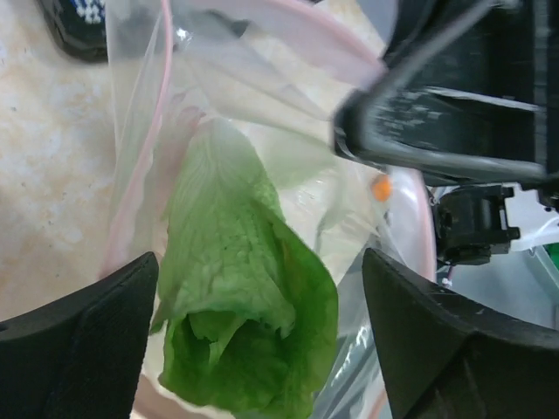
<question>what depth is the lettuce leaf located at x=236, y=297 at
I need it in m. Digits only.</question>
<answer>0.139</answer>
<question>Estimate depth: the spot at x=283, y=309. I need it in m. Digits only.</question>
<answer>0.149</answer>
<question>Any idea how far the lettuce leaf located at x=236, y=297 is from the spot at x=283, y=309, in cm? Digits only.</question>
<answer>2.1</answer>
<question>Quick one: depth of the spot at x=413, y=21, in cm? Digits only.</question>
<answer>14.8</answer>
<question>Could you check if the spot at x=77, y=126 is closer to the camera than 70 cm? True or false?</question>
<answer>True</answer>
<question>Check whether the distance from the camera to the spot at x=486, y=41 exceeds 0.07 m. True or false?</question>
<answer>True</answer>
